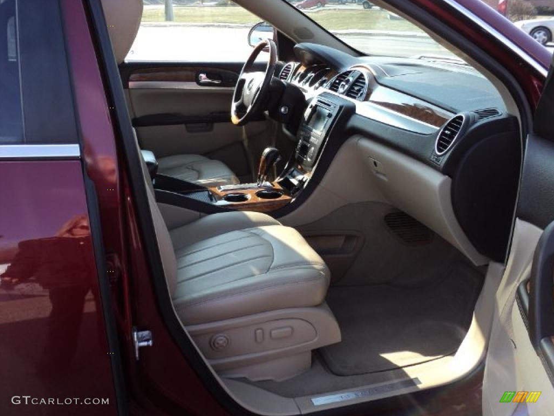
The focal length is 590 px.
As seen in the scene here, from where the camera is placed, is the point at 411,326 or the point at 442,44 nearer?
the point at 442,44

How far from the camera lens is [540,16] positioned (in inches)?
396

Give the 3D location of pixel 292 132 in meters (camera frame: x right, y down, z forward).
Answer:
(0.08, -0.40, 3.10)

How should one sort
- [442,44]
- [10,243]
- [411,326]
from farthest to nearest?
[411,326], [442,44], [10,243]

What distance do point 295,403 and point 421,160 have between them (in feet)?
2.97

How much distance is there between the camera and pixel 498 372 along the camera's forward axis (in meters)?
1.41

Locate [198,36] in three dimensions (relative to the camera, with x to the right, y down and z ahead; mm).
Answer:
(-1027, -2240, 7667)

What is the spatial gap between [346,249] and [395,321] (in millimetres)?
414

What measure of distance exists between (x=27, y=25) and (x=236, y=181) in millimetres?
1998

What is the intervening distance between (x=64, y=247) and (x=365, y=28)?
7.87ft

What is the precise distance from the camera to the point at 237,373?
5.93ft

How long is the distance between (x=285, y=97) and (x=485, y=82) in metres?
1.11

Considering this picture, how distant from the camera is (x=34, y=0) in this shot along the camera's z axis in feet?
3.89

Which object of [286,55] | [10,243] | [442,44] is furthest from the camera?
[286,55]

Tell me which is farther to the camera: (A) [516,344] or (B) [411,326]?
(B) [411,326]

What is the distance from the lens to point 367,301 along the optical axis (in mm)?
2551

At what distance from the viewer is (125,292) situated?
4.39 feet

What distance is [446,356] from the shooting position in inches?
83.5

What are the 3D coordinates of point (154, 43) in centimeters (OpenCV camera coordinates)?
(-118, -158, 564)

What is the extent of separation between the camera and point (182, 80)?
12.3 ft

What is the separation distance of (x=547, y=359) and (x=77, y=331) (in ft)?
3.04

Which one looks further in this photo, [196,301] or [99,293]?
[196,301]

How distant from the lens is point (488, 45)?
1.52 m
